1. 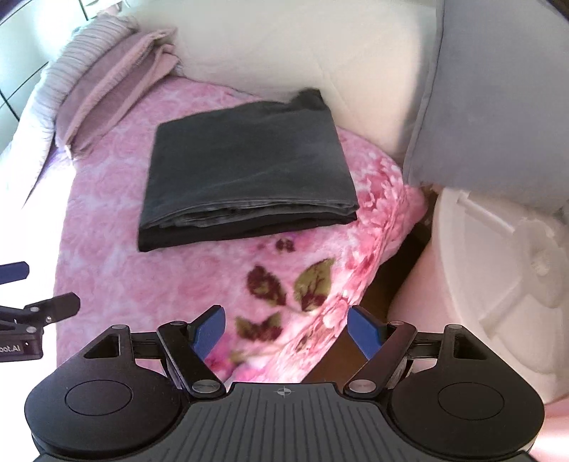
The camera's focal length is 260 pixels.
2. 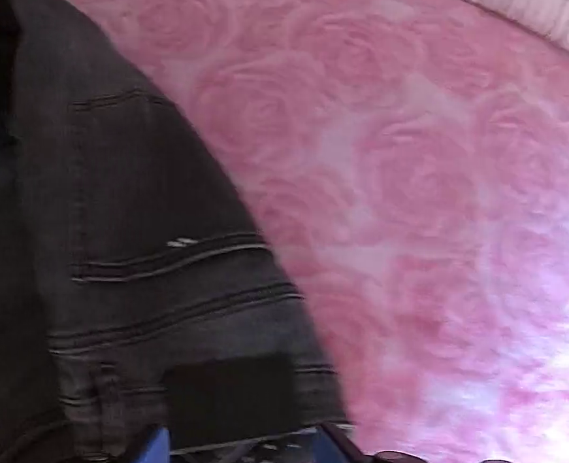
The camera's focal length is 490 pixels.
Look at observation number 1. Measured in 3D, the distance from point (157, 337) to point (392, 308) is 21.8 inches.
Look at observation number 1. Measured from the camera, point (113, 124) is 16.9 inches away.
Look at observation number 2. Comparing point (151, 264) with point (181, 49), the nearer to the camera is point (151, 264).
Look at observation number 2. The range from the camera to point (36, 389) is 9.3 inches.
